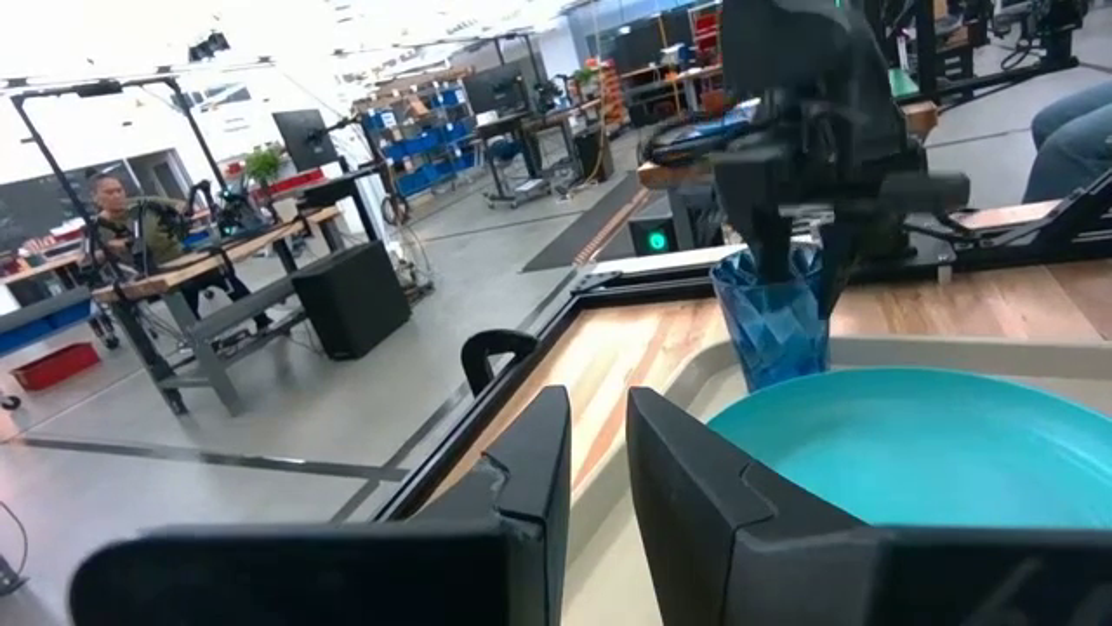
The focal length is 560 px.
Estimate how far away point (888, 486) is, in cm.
33.9
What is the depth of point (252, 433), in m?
2.606
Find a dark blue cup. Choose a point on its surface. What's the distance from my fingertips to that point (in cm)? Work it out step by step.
Where the fingertips would meet: at (612, 416), depth ~ 11.0 cm
Dark blue cup: at (777, 327), depth ~ 42.0 cm
Ahead = object depth - fingertip depth = 42.0 - 11.0 = 31.0 cm
Right of the fingertips ~ 15.2 cm
Down from the fingertips ~ -1.1 cm
Straight-line distance = sqrt(ahead**2 + right**2 + down**2) = sqrt(31.0**2 + 15.2**2 + (-1.1)**2) = 34.5 cm
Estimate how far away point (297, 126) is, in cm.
352.2
